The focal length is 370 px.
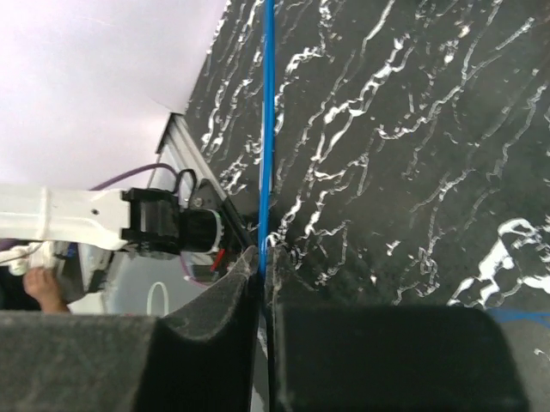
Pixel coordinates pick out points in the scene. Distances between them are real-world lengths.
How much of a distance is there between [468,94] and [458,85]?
1.3 centimetres

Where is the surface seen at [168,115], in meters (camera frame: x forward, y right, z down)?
(0.729, -0.206, -0.176)

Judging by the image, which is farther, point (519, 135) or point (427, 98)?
point (427, 98)

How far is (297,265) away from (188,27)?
0.471 m

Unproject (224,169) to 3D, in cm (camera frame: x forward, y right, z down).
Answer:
(56.5, -7.5, -5.5)

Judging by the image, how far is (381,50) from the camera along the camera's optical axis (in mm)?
358

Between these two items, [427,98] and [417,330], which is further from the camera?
[427,98]

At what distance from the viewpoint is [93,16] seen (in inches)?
22.65

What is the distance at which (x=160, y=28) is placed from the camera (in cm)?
62.6

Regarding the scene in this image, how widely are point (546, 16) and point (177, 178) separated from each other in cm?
52.9

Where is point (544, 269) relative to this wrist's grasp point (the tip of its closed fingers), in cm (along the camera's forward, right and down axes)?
(8.4, 17.8, 2.1)

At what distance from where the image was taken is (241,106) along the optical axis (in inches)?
21.53

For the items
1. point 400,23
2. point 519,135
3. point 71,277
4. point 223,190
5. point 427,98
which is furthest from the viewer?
point 71,277

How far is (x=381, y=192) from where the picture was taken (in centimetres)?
33.9

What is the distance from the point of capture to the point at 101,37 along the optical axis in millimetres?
597

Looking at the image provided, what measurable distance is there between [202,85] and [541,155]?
0.551 metres

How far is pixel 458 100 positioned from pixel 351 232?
14.8 centimetres

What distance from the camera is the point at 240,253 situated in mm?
521

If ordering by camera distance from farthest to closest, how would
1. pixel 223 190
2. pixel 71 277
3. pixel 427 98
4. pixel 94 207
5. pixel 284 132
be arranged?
pixel 71 277, pixel 223 190, pixel 284 132, pixel 94 207, pixel 427 98

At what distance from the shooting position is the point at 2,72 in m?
0.569

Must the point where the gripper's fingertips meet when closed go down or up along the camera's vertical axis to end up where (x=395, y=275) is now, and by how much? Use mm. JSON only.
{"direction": "down", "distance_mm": 40}

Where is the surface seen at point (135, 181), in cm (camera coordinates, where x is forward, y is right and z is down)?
(79.0, -29.4, -5.1)

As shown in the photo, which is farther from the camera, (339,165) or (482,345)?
(339,165)

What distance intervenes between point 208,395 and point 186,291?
0.584m

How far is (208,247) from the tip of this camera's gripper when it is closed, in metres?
0.384

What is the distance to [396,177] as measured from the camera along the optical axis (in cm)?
32.9

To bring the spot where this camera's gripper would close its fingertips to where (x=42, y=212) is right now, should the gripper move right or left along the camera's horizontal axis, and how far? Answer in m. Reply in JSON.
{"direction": "left", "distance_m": 0.236}
